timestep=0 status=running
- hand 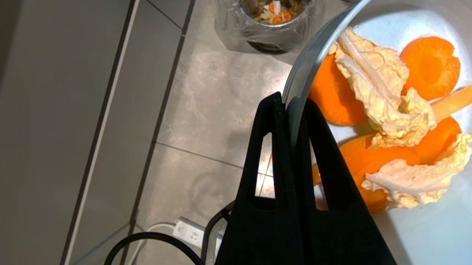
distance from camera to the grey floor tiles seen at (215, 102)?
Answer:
1.101 meters
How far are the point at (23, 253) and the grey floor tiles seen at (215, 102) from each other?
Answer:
0.662 meters
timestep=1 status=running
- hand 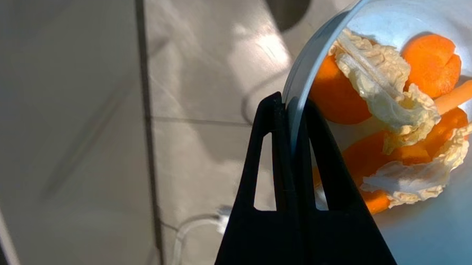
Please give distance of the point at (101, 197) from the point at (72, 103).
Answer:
0.148 meters
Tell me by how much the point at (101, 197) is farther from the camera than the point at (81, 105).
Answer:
0.077 meters
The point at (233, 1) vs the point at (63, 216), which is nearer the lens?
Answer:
the point at (63, 216)
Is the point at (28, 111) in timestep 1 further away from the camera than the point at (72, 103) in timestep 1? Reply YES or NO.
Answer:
NO
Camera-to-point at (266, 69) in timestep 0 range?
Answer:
1.075 meters
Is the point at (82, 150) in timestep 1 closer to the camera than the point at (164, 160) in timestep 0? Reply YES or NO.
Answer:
YES
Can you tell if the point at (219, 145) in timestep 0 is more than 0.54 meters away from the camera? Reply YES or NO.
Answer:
YES
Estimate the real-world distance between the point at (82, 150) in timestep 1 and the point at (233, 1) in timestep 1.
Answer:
0.342 meters
